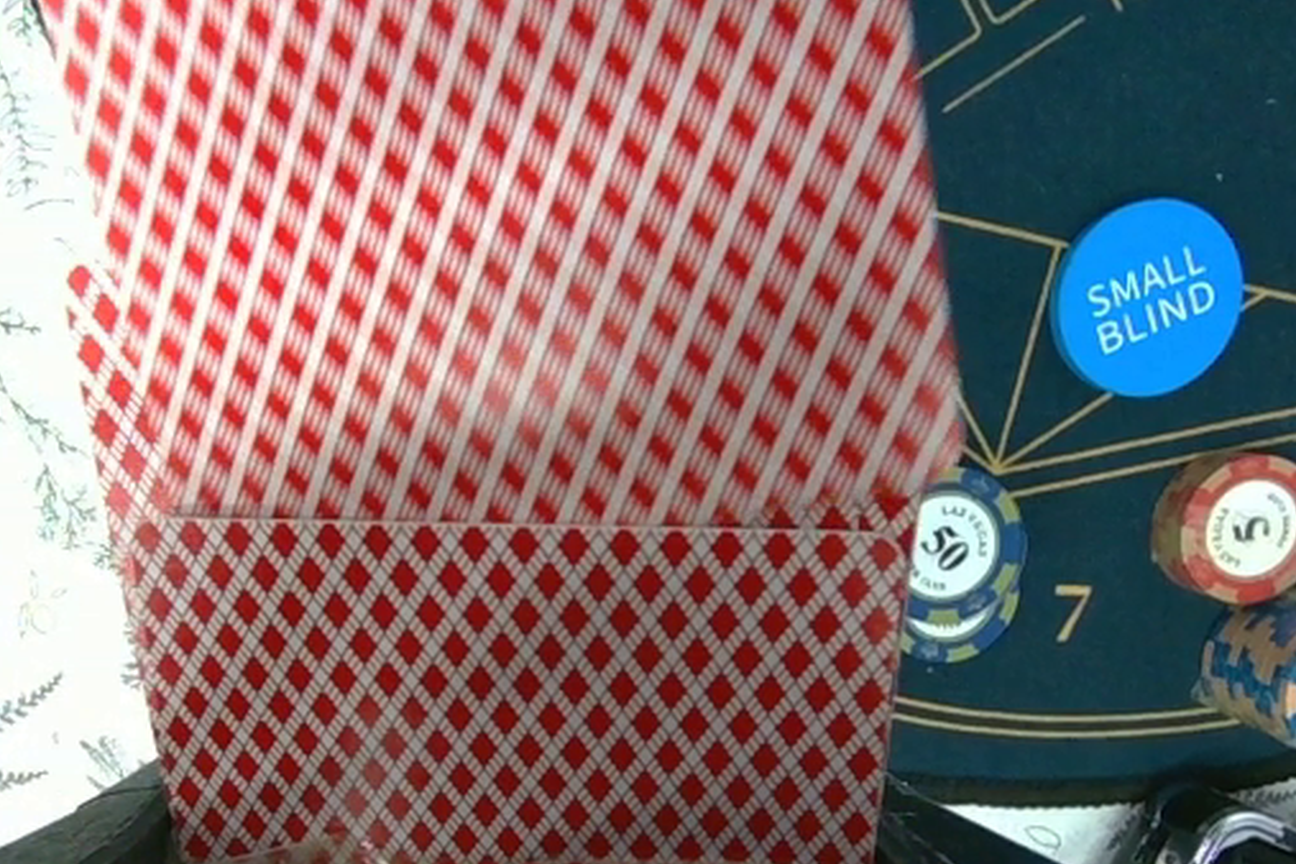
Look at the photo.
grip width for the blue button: 0.050 meters
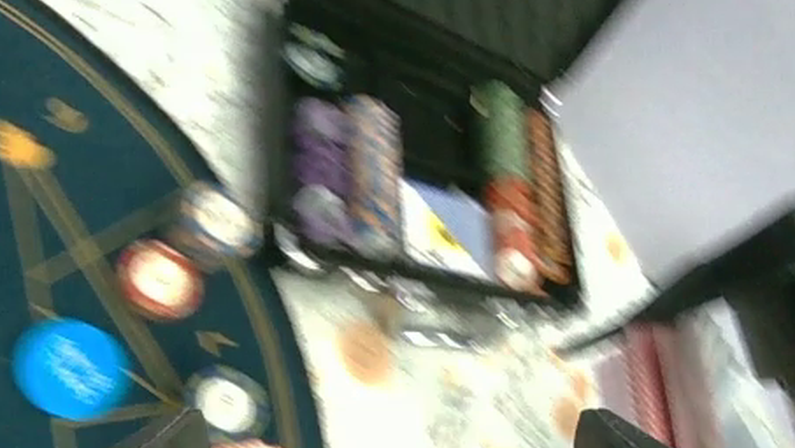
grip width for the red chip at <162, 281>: 0.050 meters
